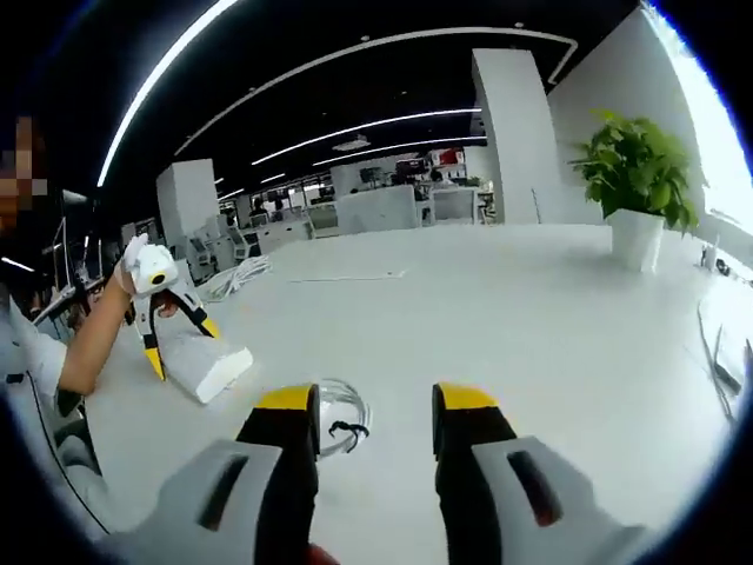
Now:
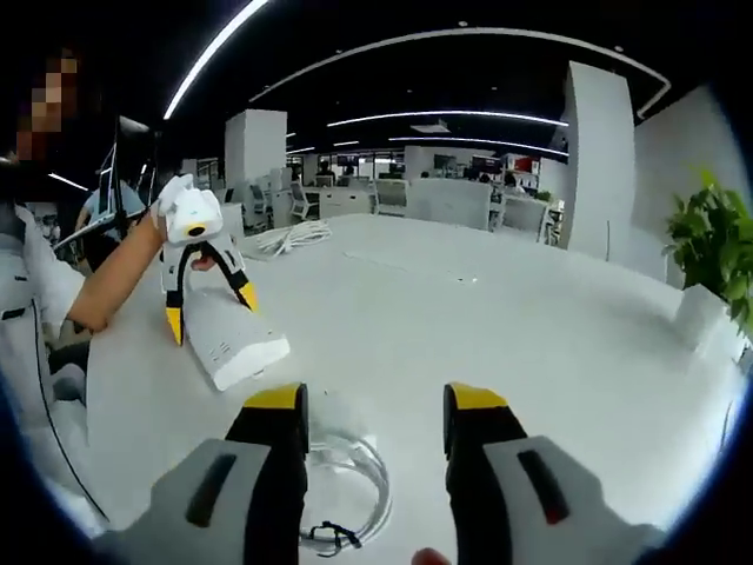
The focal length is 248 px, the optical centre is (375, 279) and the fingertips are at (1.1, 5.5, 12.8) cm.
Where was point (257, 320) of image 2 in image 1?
[221, 344]
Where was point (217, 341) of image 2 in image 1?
[192, 365]
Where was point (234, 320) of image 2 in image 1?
[203, 347]
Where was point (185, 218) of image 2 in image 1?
[148, 269]
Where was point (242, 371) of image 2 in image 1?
[218, 383]
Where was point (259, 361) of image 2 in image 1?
[231, 373]
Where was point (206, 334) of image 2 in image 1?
[182, 362]
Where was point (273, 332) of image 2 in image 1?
[237, 348]
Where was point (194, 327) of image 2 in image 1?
[172, 360]
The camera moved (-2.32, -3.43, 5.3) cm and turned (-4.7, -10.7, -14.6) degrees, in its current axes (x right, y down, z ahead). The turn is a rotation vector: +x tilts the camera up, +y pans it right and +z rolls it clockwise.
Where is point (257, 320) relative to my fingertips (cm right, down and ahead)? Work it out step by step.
Match in image 1: (221, 344)
Lens distortion: large, but it has little effect on this depth
Corrected for the turn = (221, 344) rotated by (4.7, 10.7, 14.6) degrees = (273, 287)
Parallax in y = 287 - 320 = -33 px
Pixels from centre = 287 - 279 = 8 px
Depth = (focal length · move down - pixels from centre · move ahead) / parallax = (248 · (-3.43) - 8 · 5.3) / (-33) = (-850.64 - 42.4) / (-33) = -893.04 / (-33) = 27.1 cm
Right of the camera ≈ -14.3 cm
Down from the camera ≈ 4.9 cm
From the fingertips = (right, down, depth) - fingertips = (-14.3, 4.9, 27.1) - (1.1, 5.5, 12.8) = (-15.4, -0.6, 14.3) cm
If I closed now, would that point be between the fingertips? no
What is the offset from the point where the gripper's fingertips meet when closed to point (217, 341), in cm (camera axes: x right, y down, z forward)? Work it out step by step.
Match in image 1: (192, 365)
Lens distortion: large, but it has little effect on this depth
Corrected for the turn = (192, 365) rotated by (4.7, 10.7, 14.6) degrees = (247, 298)
Parallax in y = 298 - 341 = -43 px
Pixels from centre = 298 - 279 = 19 px
Depth = (focal length · move down - pixels from centre · move ahead) / parallax = (248 · (-3.43) - 19 · 5.3) / (-43) = (-850.64 - 100.7) / (-43) = -951.34 / (-43) = 22.1 cm
Right of the camera ≈ -17.0 cm
Down from the camera ≈ 6.7 cm
From the fingertips = (right, down, depth) - fingertips = (-17.0, 6.7, 22.1) - (1.1, 5.5, 12.8) = (-18.1, 1.2, 9.3) cm
If I closed now, would that point be between the fingertips? no
